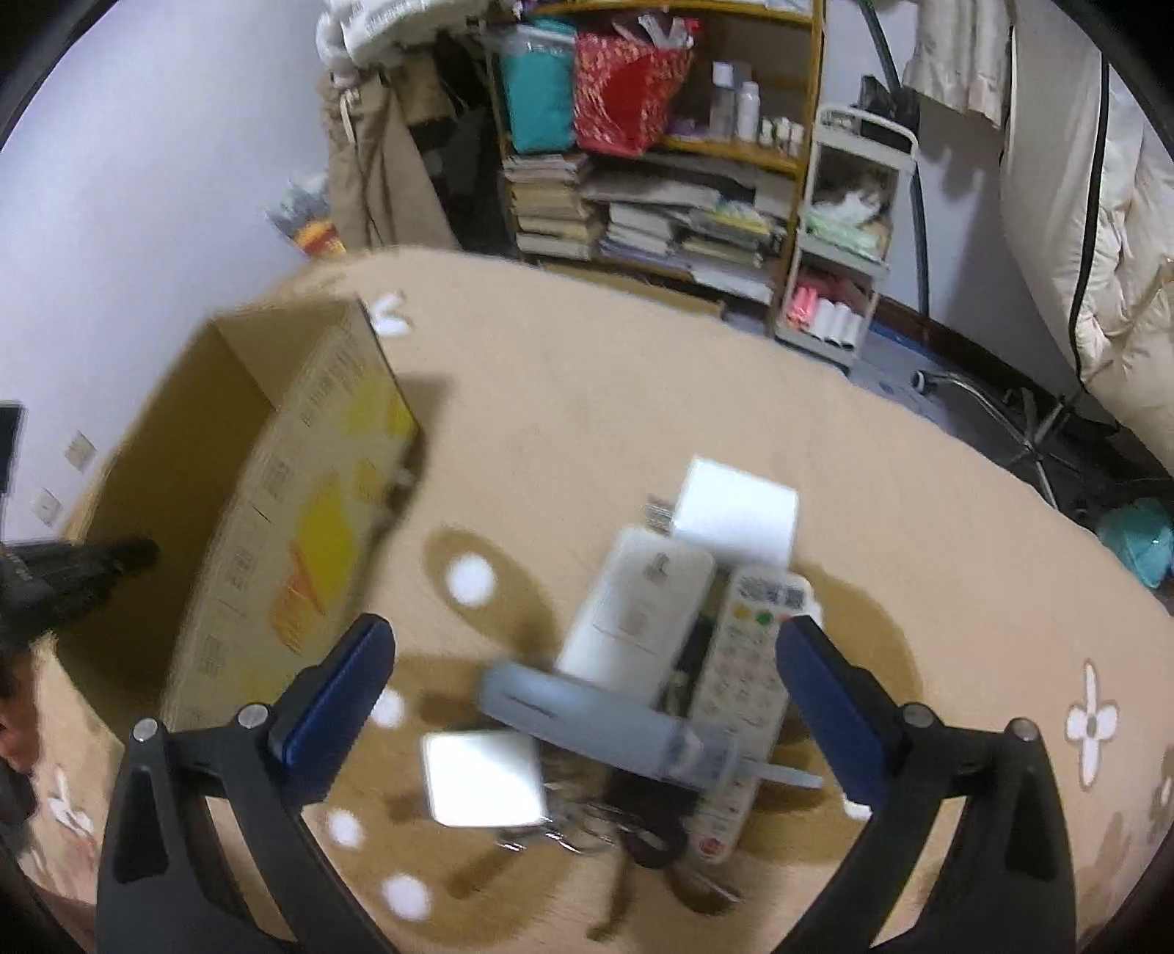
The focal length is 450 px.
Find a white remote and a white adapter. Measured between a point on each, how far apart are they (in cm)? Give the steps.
White remote: pixel (739, 693), depth ≈ 18.3 cm
White adapter: pixel (633, 624), depth ≈ 20.3 cm
Difference across the image ≈ 5.7 cm
Depth difference = 20.3 - 18.3 = 2.0 cm
Straight-line distance = sqrt(difference across the image^2 + depth difference^2) = sqrt(5.7^2 + 2.0^2) = 6.0 cm
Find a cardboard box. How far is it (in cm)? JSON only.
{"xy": [258, 465], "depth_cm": 14.9}
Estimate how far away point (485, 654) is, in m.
0.215
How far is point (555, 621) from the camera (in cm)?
22.3
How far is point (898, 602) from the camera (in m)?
0.209
